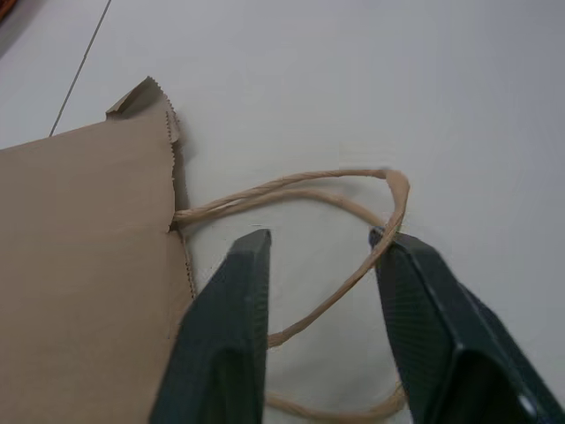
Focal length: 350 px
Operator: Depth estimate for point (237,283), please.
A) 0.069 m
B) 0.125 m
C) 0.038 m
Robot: A
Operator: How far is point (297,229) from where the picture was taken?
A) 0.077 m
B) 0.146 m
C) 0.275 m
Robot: B
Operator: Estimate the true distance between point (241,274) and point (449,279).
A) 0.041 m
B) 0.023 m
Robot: A
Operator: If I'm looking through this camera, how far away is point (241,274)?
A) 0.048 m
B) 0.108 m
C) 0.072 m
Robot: C
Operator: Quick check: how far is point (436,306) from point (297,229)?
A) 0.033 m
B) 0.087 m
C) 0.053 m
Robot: B
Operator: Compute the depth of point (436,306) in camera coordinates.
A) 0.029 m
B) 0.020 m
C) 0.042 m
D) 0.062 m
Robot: D
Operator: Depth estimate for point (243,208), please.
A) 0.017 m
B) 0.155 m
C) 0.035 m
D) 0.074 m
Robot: B
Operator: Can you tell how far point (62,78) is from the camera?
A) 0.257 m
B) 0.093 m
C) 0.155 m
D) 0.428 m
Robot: A
